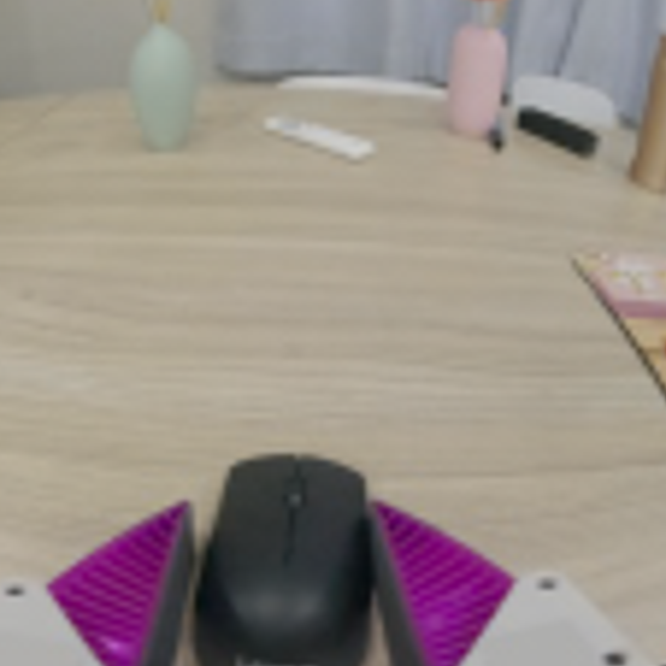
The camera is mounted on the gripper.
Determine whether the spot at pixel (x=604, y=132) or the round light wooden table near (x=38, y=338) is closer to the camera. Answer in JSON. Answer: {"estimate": "round light wooden table near (x=38, y=338)"}
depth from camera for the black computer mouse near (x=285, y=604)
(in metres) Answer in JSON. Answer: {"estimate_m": 0.117}
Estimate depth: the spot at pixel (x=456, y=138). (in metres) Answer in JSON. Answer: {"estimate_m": 0.612}
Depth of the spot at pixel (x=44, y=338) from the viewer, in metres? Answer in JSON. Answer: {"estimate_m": 0.271}
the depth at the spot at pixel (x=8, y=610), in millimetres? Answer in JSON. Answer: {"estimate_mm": 77}
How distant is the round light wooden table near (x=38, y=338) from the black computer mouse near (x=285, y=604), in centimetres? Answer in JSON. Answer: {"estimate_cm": 23.3}
